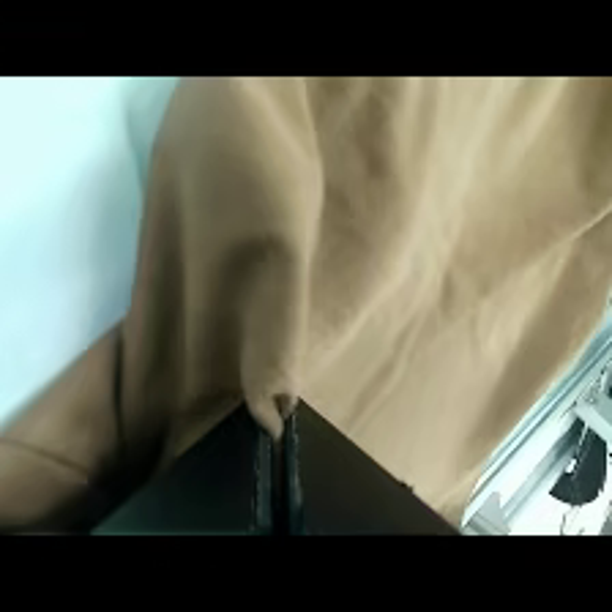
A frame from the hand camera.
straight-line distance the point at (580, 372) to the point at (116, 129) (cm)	52.8
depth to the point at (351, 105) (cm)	20.1
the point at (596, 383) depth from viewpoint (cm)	60.3
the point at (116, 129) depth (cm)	15.5
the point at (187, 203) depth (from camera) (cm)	17.0
